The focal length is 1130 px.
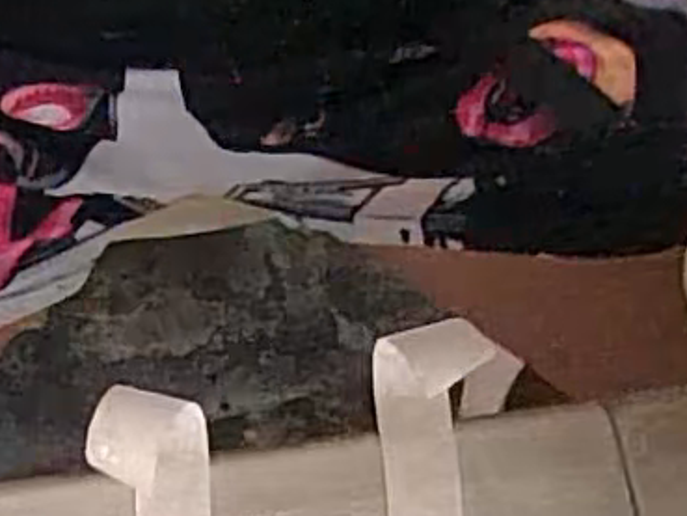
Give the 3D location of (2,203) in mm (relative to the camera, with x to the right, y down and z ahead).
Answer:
(-152, -24, 489)

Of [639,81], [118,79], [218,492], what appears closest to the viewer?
[218,492]

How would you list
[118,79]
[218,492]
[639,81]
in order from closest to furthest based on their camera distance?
[218,492], [118,79], [639,81]

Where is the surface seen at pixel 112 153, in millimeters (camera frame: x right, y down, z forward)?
(-102, -46, 492)

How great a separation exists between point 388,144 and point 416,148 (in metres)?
0.013

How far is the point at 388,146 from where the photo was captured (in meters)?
0.512

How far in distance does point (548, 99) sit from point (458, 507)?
0.270 metres

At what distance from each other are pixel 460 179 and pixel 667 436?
24.2 cm

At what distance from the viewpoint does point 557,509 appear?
0.288 metres

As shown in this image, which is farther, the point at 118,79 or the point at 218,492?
the point at 118,79

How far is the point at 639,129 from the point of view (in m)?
0.516

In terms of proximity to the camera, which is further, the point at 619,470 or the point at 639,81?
the point at 639,81

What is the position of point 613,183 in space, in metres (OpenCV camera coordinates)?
(0.115, -0.032, 0.517)

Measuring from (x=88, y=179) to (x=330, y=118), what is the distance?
112 mm

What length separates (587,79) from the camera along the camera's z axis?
51.0 cm

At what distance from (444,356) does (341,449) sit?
0.038 meters

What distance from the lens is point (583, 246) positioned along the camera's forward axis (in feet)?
1.722

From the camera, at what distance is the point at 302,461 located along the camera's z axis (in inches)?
11.02

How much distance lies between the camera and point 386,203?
545 millimetres

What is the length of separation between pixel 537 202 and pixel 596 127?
0.040 metres

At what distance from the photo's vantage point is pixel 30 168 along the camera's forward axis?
0.485 metres

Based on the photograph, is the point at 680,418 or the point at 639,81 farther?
the point at 639,81

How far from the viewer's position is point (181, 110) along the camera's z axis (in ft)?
1.563
